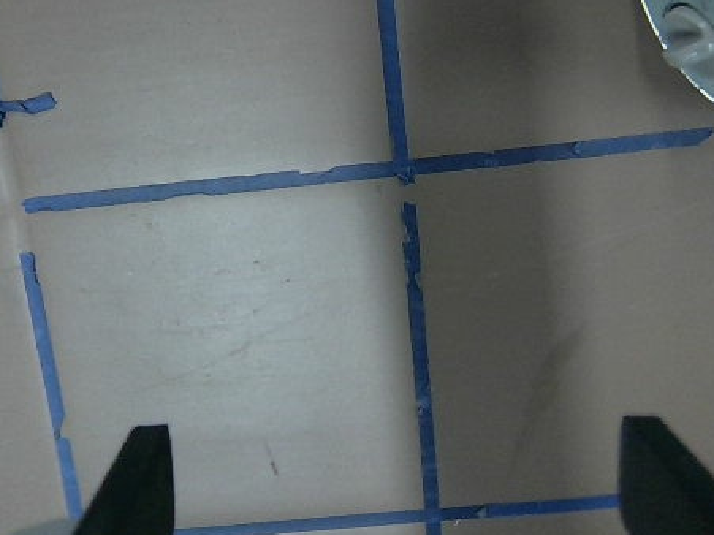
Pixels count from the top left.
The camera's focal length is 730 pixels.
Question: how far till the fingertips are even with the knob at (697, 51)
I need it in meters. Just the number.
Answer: 0.192

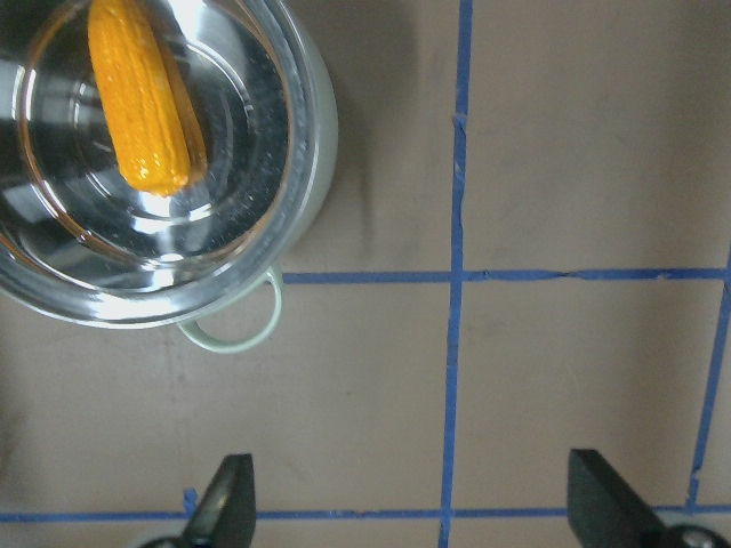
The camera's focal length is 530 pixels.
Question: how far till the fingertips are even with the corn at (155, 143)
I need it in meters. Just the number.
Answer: 0.195

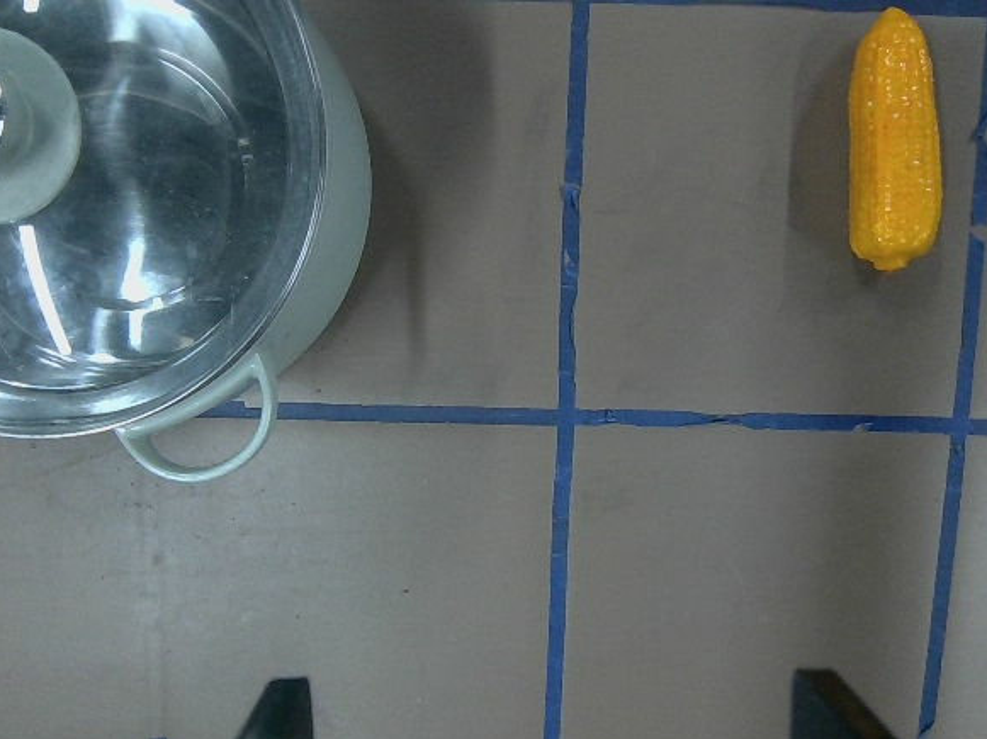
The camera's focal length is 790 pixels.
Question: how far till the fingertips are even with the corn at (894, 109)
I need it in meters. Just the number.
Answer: 0.273

